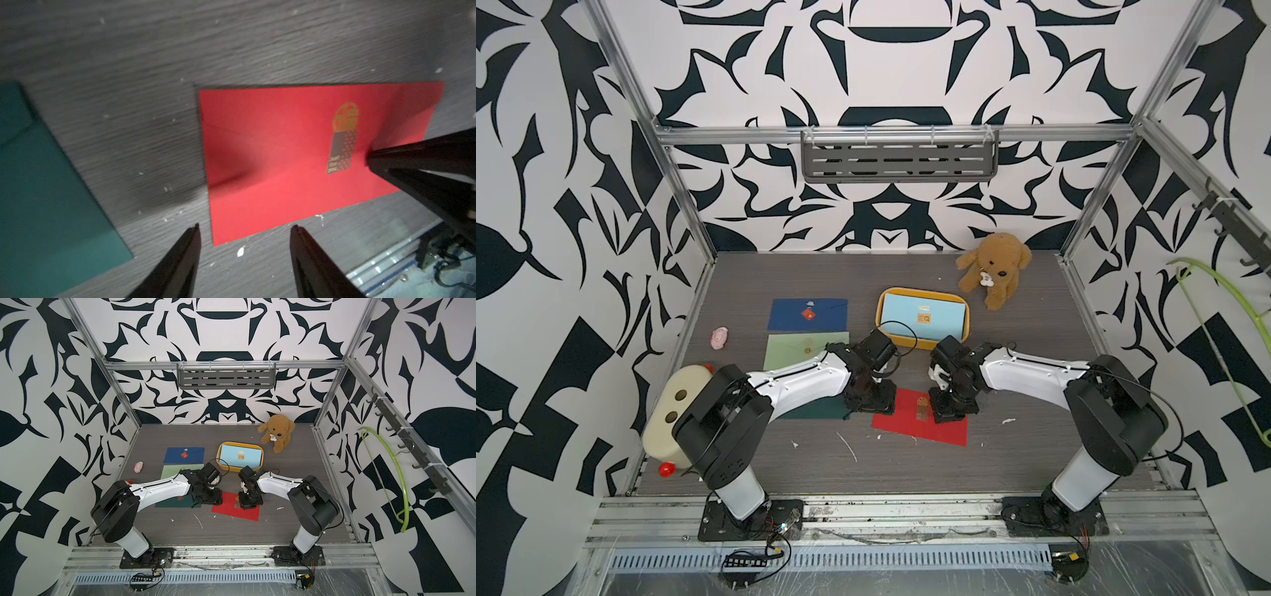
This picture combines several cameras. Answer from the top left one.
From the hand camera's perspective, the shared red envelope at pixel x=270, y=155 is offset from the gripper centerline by 2.8 cm up.
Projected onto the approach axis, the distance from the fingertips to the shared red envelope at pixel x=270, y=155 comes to 4.1 cm.
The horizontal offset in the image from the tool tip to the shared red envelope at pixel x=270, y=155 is 2.1 cm right.
